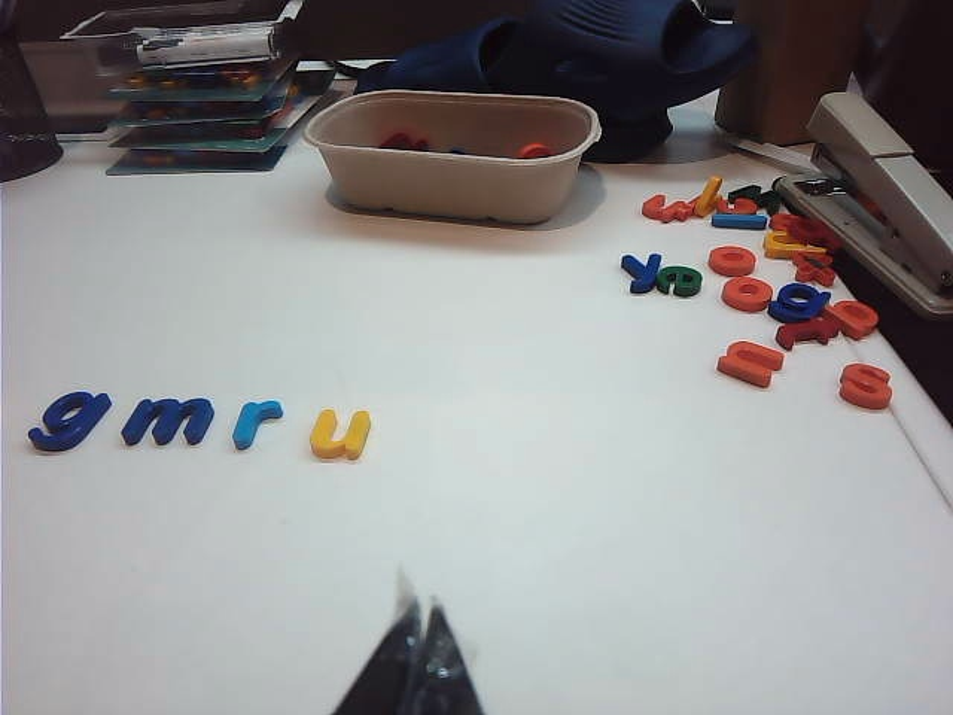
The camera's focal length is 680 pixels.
- Determine the length of the beige oval tray.
[A] 0.09 meters
[B] 0.16 meters
- [B]
- How far off is the beige oval tray from whoever took this picture?
[A] 0.88 meters
[B] 0.40 meters
- [B]
